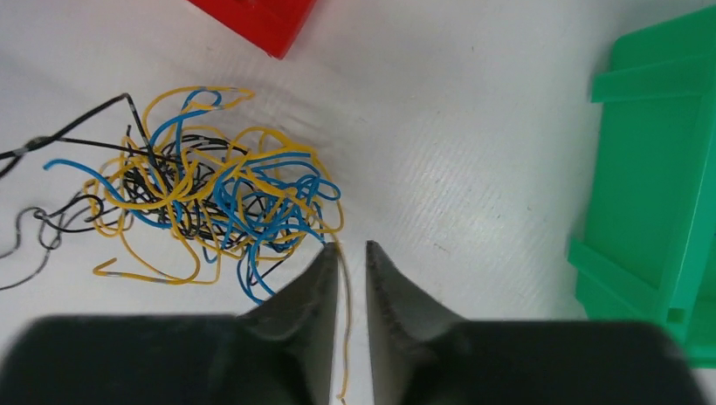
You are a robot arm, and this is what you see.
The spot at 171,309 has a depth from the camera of 23.4cm.
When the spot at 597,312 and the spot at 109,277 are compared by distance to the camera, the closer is the spot at 597,312.
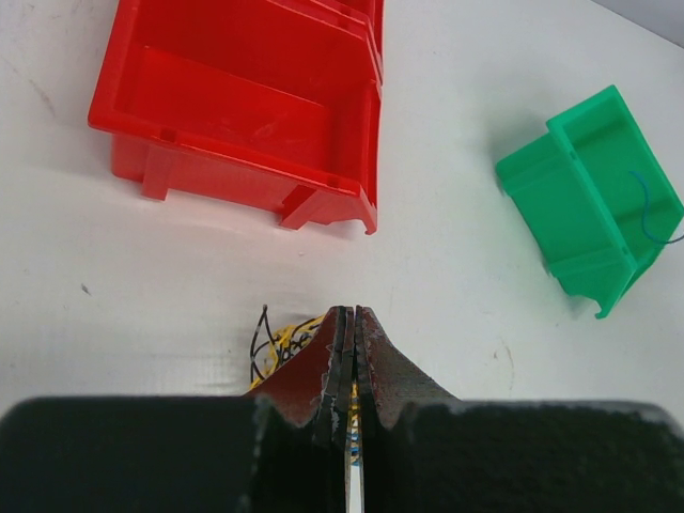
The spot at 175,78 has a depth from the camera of 32.1cm.
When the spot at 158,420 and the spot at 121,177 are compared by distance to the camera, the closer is the spot at 158,420.
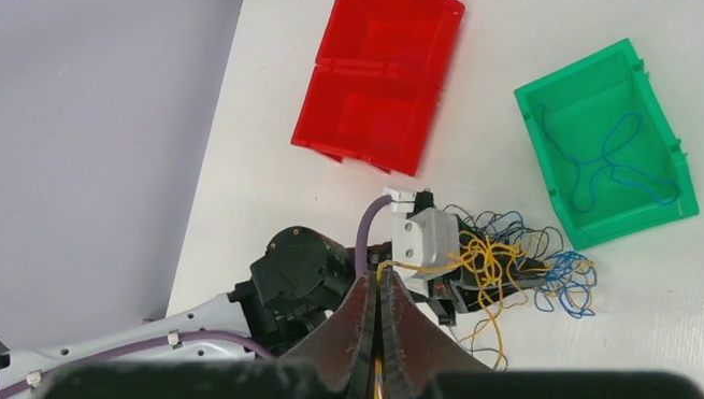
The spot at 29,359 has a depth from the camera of 34.6cm.
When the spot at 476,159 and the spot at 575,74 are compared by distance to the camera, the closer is the spot at 575,74.
